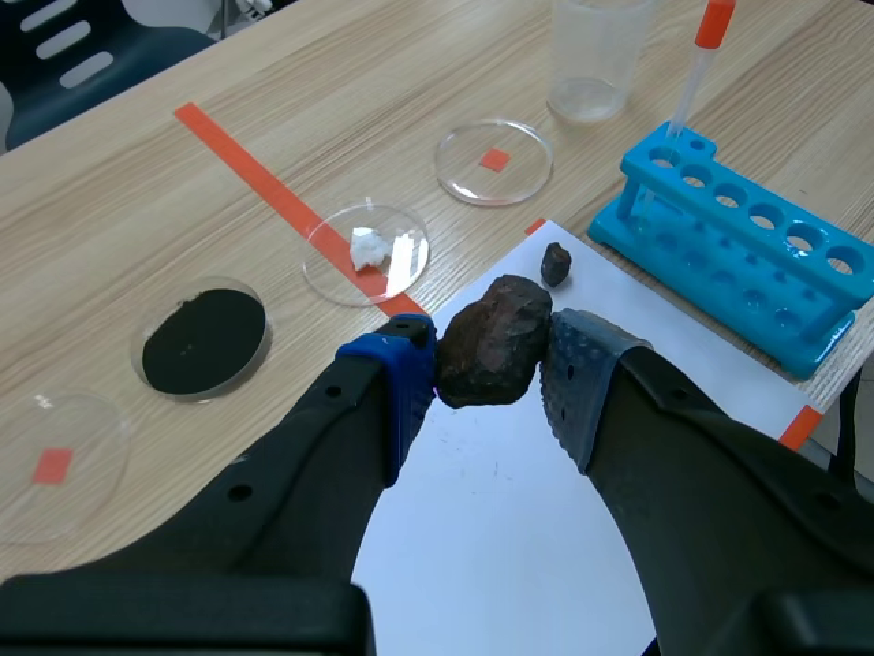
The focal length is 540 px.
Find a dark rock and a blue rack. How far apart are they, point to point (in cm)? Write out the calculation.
Dark rock: at (556, 258), depth: about 34.6 cm
Blue rack: at (742, 242), depth: about 29.1 cm
Difference across the image: about 9.0 cm
Depth difference = 34.6 - 29.1 = 5.5 cm
Total distance = sqrt(difference across the image^2 + depth difference^2) = sqrt(9.0^2 + 5.5^2) = 10.5 cm
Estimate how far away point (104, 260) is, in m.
0.392
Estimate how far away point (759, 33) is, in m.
0.489
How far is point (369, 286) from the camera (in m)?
0.367
